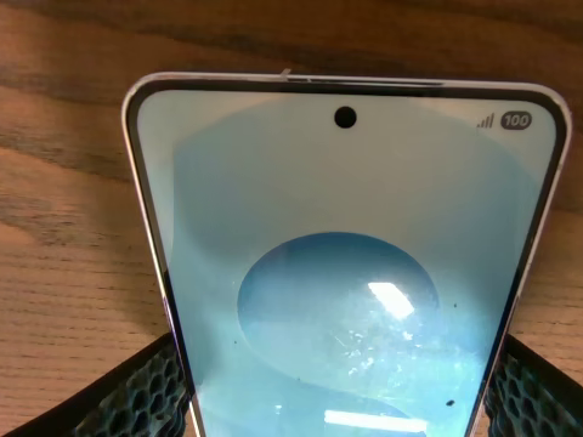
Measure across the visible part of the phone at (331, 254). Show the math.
True size ≈ 7.0 cm
Edges: (153, 254), (531, 254)
Size in pixels = 531 − 153 = 378 px
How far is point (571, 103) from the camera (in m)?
0.067
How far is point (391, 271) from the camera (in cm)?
7.2
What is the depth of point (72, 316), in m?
0.091
